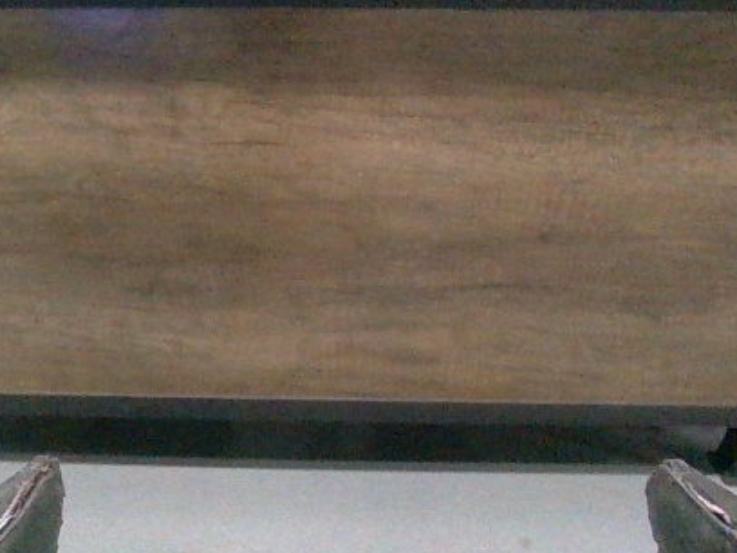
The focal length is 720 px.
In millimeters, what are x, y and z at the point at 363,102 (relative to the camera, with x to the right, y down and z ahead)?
(-5, -148, 627)

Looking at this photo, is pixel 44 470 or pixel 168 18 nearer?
pixel 44 470

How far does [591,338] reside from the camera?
0.761m

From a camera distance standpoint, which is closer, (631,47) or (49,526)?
(49,526)

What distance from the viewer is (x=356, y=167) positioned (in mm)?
654

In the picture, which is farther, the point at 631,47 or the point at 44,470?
the point at 631,47

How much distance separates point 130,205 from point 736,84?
535 mm

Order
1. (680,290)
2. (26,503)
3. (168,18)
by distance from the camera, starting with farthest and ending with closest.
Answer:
(680,290), (168,18), (26,503)

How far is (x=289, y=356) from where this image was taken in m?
0.749

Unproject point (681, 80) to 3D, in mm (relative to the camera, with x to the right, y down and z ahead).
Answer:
(260, -163, 643)

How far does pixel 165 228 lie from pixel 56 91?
0.498 ft

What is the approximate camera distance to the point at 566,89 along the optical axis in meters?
0.637

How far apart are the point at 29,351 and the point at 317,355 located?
0.999 feet

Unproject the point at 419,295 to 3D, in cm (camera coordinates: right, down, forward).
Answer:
(4.9, 2.0, 72.2)

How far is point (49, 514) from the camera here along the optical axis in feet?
0.293

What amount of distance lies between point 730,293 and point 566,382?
178 mm

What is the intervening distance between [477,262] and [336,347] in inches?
6.54

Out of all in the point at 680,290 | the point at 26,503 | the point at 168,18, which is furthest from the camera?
the point at 680,290

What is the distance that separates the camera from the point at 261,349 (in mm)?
741

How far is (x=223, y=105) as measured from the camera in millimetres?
619

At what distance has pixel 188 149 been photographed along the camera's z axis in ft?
2.080

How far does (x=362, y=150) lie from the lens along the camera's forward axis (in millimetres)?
647

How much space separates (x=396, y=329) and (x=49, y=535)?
2.149 ft
